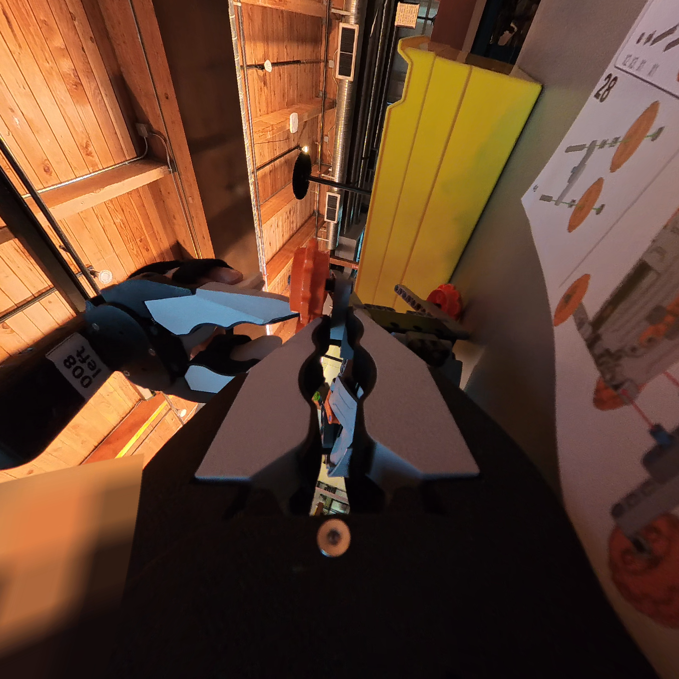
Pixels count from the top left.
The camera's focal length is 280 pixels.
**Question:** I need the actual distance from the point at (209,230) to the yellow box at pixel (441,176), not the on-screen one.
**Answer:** 3586 mm

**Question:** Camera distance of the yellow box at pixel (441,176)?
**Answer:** 245 mm

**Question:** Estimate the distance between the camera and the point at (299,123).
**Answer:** 4914 mm

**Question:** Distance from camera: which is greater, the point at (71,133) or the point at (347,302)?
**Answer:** the point at (71,133)

